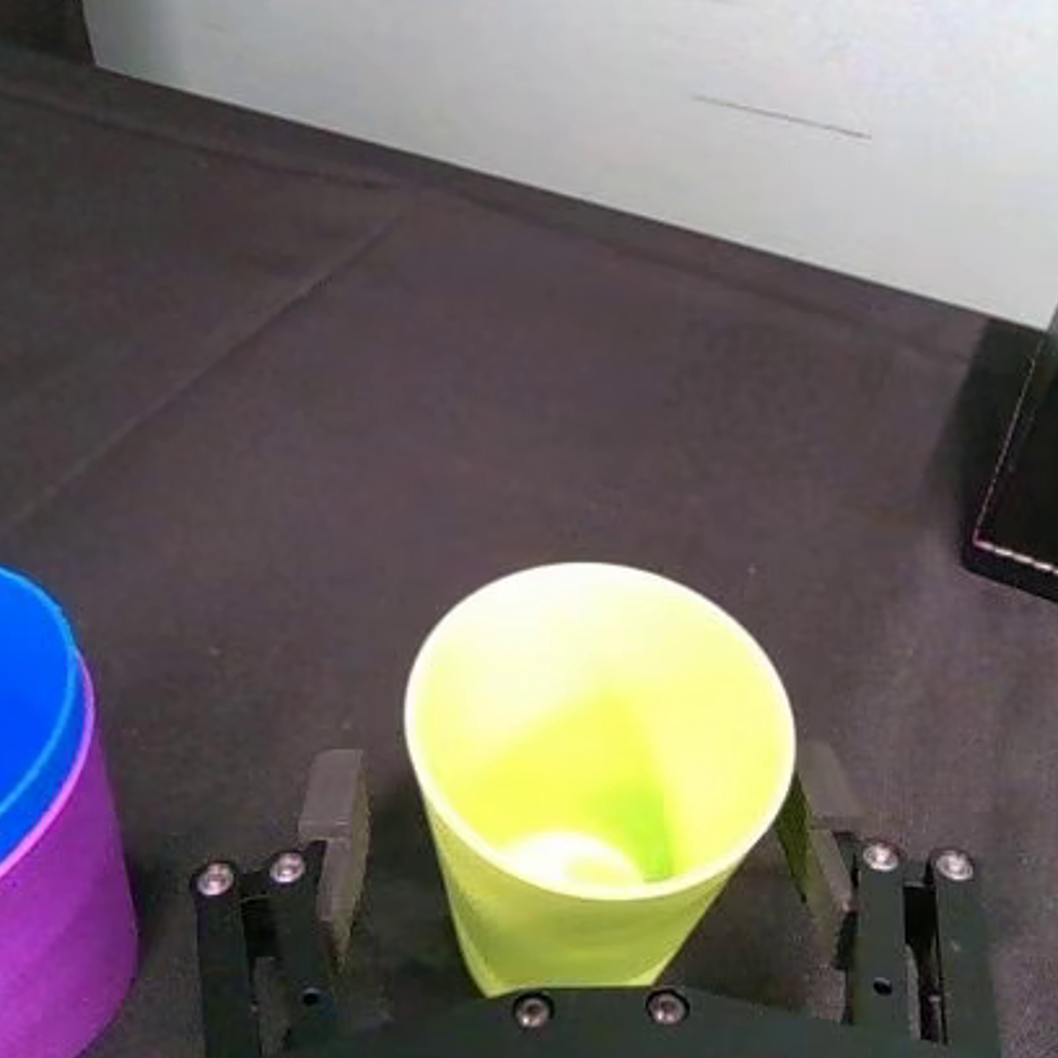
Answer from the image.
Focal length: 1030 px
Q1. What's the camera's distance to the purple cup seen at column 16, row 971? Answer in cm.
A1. 16.2 cm

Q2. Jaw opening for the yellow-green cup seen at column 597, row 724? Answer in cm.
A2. 6.1 cm

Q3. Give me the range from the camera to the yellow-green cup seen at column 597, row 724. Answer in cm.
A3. 20.7 cm

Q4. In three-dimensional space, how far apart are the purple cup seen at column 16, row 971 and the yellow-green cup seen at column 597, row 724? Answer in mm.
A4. 111 mm

